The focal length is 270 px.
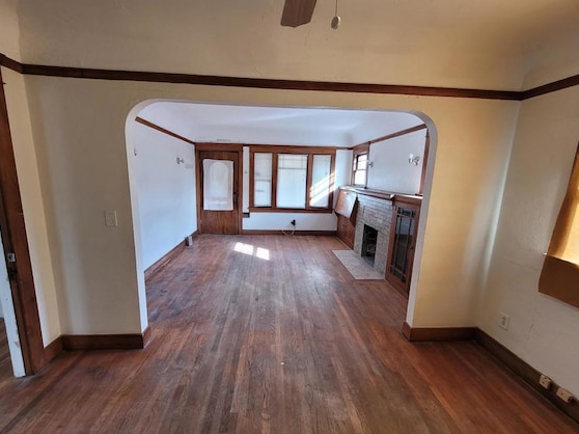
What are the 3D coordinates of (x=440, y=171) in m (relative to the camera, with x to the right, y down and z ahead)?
(1.22, -0.36, 2.12)

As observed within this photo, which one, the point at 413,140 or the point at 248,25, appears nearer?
the point at 248,25

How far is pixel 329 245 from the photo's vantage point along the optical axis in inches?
219

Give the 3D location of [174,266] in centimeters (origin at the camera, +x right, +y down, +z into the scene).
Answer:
(-177, 76, 412)

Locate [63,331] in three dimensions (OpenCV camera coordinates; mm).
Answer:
(-1814, 922, 2151)

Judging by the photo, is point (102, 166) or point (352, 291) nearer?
point (102, 166)

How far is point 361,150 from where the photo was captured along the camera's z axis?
5522mm

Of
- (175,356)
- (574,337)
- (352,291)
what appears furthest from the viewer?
(352,291)

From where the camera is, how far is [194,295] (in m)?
3.18

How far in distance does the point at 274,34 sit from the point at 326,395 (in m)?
2.46

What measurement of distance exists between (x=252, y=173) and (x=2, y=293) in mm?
4681

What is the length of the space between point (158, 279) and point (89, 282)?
1.56 m

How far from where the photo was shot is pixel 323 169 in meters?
6.19

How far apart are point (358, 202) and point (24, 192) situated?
4.46 meters

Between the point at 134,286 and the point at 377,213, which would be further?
the point at 377,213

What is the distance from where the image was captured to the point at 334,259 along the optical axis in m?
4.68

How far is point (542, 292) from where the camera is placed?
1814 millimetres

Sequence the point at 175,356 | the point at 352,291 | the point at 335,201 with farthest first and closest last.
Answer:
the point at 335,201 > the point at 352,291 > the point at 175,356

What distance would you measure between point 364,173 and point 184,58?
4.19 metres

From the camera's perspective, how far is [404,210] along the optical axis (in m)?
3.37

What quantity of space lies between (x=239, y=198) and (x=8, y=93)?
14.8 ft

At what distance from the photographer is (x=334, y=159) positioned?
20.1ft

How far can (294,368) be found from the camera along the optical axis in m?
2.04
